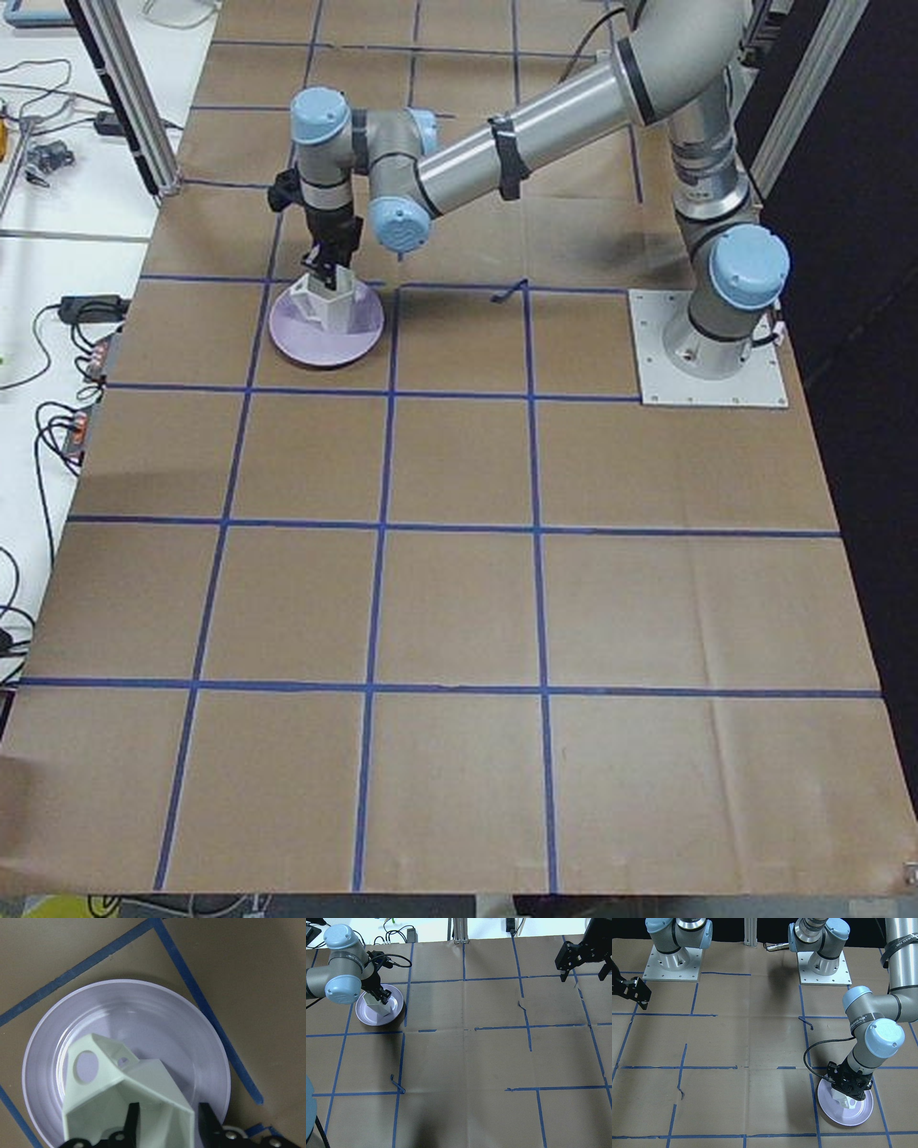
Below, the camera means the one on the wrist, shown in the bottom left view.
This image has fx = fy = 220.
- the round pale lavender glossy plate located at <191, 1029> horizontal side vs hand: right
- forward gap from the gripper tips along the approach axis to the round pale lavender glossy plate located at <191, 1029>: 58 mm
